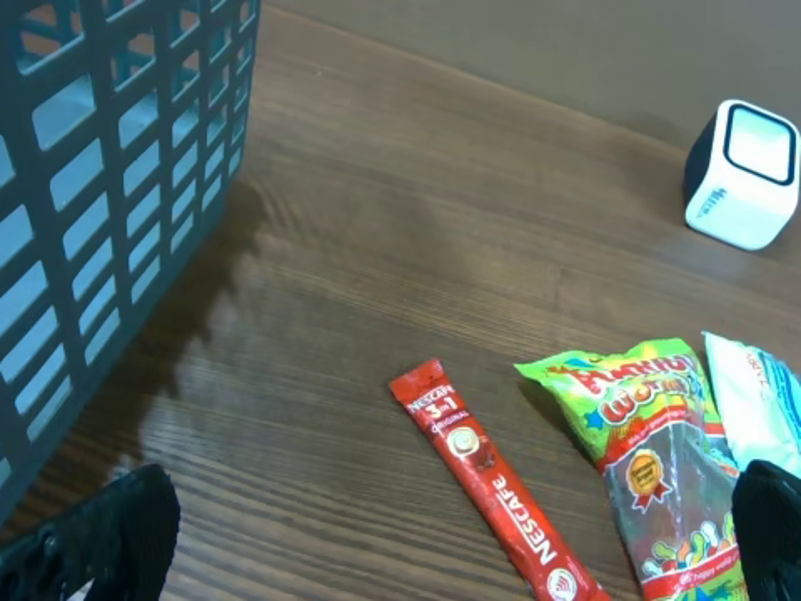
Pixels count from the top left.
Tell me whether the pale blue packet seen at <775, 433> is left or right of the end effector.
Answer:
right
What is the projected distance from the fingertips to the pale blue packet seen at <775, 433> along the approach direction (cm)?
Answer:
approximately 19.5 centimetres
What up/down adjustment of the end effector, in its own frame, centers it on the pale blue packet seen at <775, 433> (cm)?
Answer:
down by 14.9 centimetres
